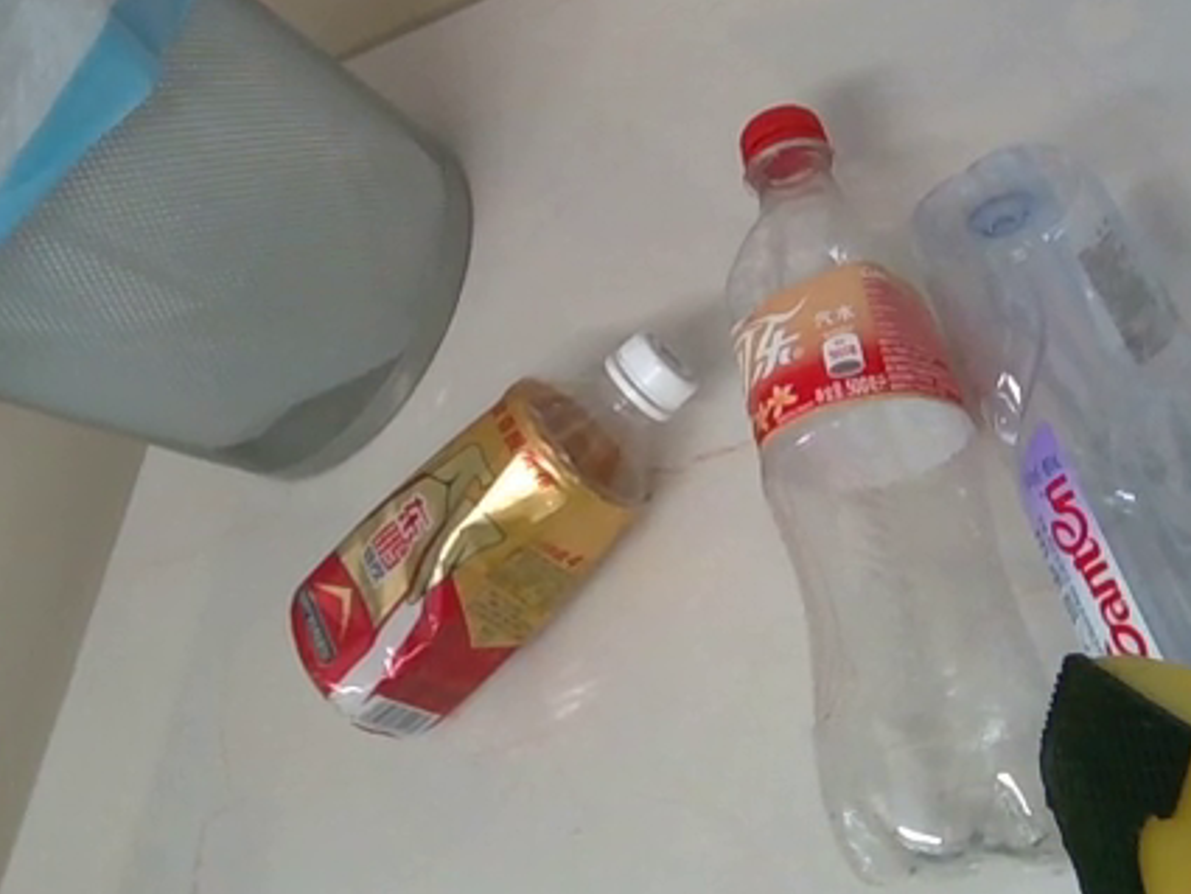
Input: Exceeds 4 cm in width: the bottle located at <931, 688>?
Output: yes
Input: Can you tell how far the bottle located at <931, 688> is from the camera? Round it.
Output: ~0.27 m
